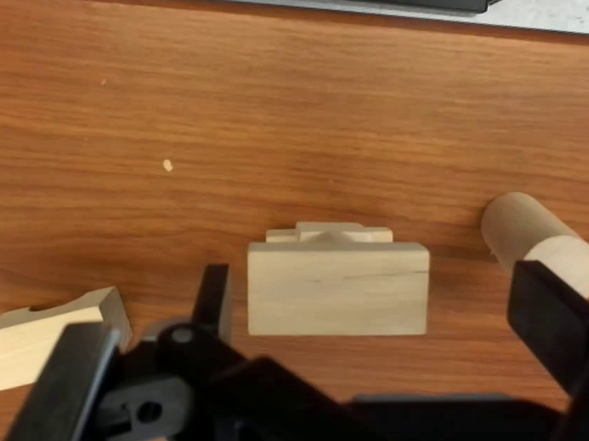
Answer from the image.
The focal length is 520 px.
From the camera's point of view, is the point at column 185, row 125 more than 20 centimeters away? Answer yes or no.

Yes.

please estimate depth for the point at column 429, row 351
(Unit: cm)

~27.8 centimeters.

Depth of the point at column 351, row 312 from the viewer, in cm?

~17.3 centimeters.

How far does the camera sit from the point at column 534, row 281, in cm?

~14.7 centimeters.

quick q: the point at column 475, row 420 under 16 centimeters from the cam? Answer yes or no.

Yes.

